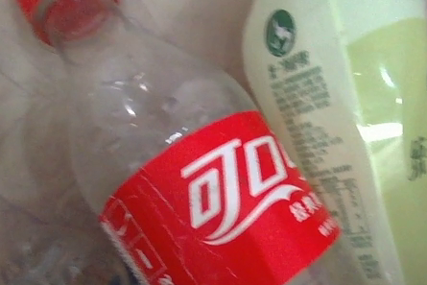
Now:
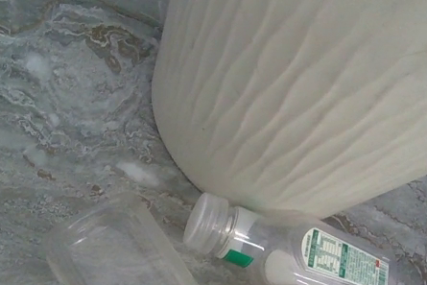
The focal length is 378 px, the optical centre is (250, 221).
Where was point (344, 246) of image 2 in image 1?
out of view
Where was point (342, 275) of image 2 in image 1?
out of view
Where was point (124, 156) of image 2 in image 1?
out of view
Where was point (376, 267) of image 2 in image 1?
out of view
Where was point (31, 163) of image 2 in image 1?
out of view
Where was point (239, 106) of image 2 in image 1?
out of view
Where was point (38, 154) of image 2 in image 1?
out of view
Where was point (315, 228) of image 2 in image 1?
out of view
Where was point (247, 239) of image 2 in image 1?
out of view
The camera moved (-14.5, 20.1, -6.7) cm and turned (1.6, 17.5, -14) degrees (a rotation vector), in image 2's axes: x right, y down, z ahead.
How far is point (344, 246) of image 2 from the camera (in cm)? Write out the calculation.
In image 1: out of view, so can't triangulate
Depth by eye ≈ 27.5 cm
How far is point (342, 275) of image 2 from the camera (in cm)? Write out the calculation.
In image 1: out of view, so can't triangulate
Depth by eye ≈ 26.5 cm
